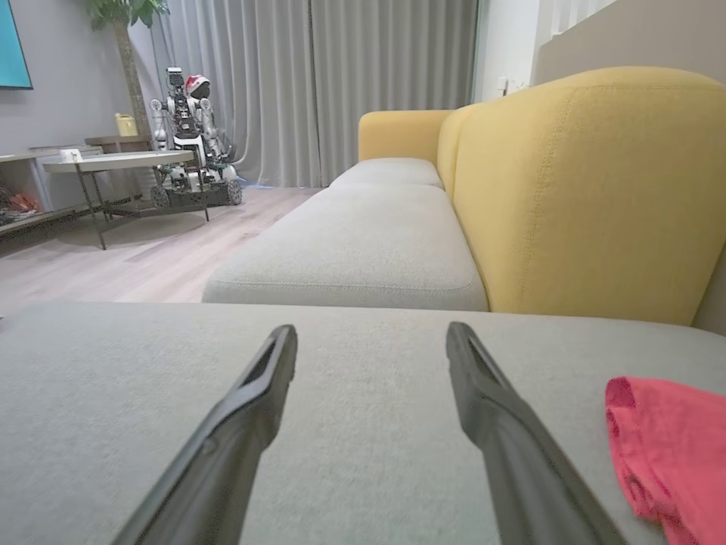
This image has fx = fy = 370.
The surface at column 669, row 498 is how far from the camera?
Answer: 0.7 ft
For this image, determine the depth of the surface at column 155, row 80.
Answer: 11.9 ft
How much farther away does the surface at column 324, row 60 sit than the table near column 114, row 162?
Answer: 5.4 ft
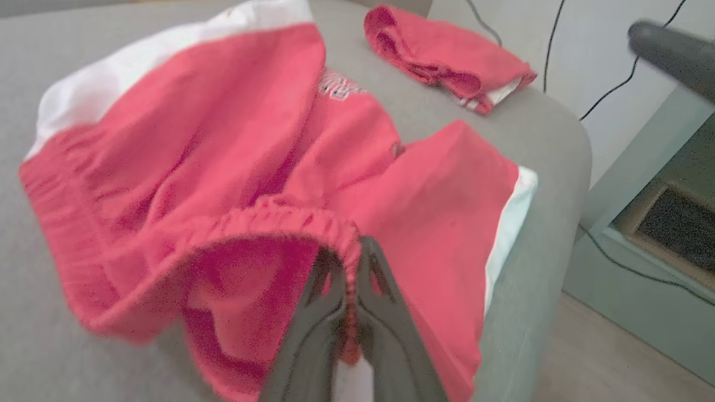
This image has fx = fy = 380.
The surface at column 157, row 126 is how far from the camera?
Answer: 0.5 ft
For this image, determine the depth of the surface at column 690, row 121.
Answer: 1.9 ft
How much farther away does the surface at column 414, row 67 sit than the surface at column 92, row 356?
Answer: 0.9 ft
